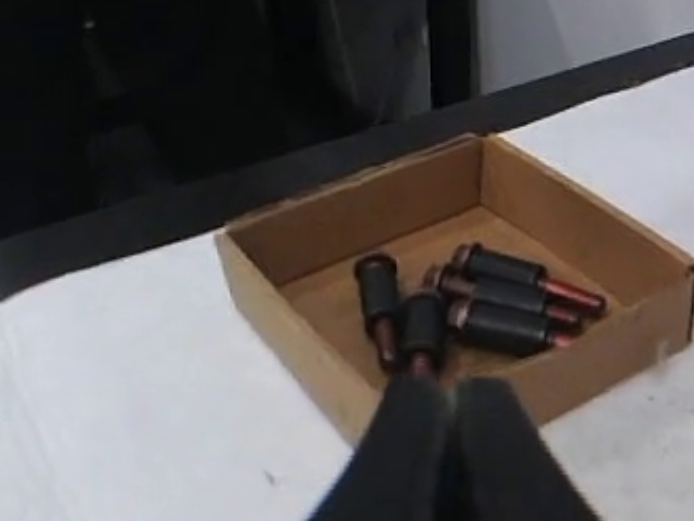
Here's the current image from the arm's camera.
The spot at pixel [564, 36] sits 1.411 m from the camera.
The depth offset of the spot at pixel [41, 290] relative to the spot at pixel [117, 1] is -0.637 m.
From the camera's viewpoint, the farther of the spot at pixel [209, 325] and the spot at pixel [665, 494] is the spot at pixel [209, 325].
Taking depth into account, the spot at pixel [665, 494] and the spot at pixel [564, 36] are 1.123 m apart.
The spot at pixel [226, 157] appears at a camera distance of 1.292 m.
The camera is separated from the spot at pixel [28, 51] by 1.141 m.
